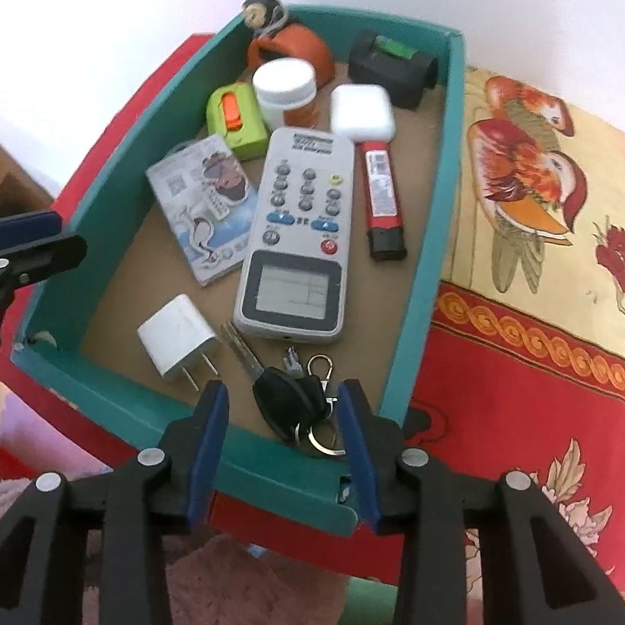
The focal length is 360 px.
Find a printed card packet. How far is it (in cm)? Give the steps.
Pixel: (203, 197)
Endpoints: (169, 227), (251, 184)
Size in pixels = √((251 - 169)² + (227 - 184)²) = 93 px
Real size ≈ 5.4 cm
Depth = focal length · real size / size in pixels = 360 · 5.4 / 93 = 20.9 cm
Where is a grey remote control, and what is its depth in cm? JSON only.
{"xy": [296, 232], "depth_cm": 18.1}
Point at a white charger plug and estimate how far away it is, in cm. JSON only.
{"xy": [177, 344], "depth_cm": 16.9}
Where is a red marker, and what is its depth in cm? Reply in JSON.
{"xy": [381, 197], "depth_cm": 18.8}
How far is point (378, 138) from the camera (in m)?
0.20
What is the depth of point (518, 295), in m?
0.17
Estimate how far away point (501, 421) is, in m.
0.15
